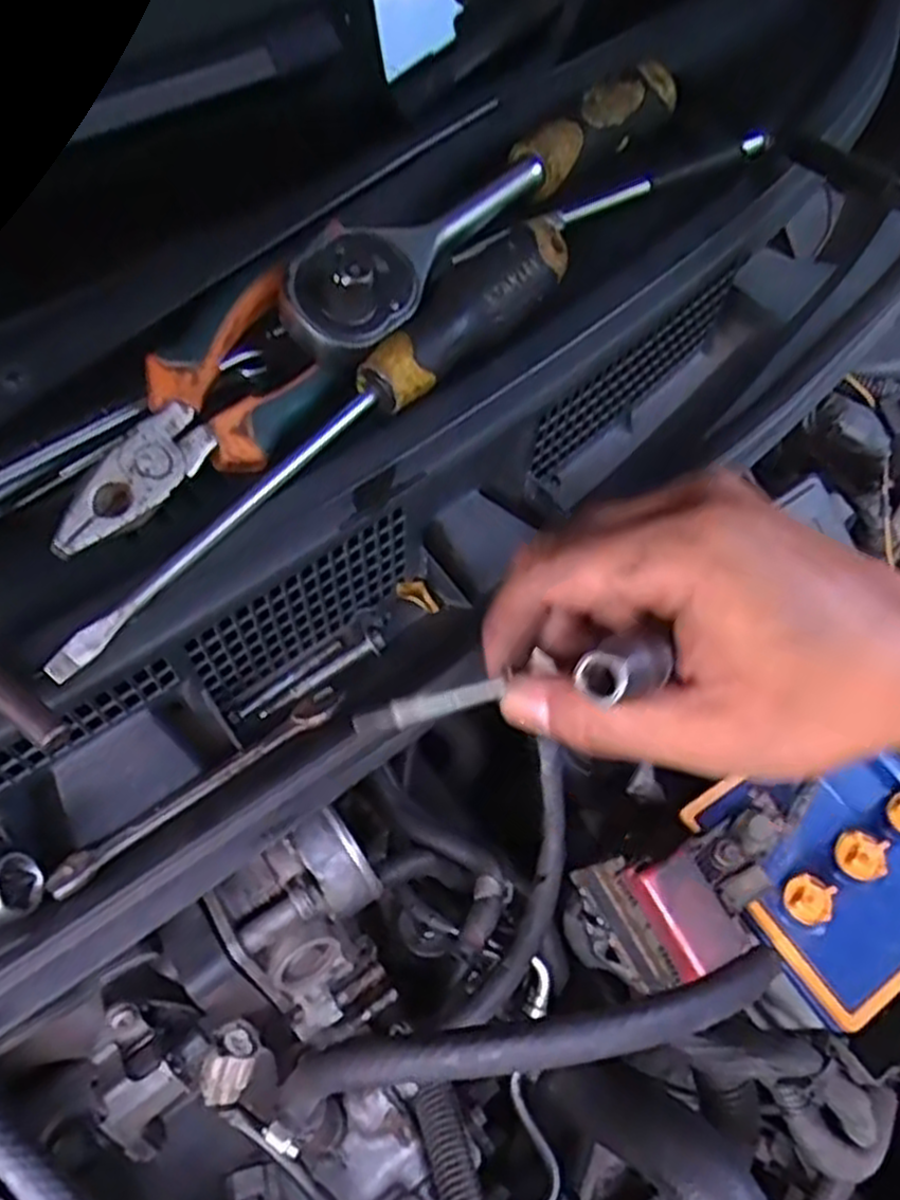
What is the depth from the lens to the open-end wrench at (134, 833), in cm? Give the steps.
Edges: (45, 892), (336, 694)
Real size across the view ≈ 12.5 cm
Apparent size = √((336 − 45)² + (892 − 694)²) = 352 px
Focal length ≈ 830 px
Depth = focal length × real size ÷ apparent size = 830 × 12.5 ÷ 352 = 29.5 cm
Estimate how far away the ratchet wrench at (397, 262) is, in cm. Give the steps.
Edges: (293, 340), (650, 60)
Real size across the view ≈ 19.5 cm
Apparent size = √((650 − 293)² + (340 − 60)²) = 454 px
Depth = focal length × real size ÷ apparent size = 830 × 19.5 ÷ 454 = 35.6 cm
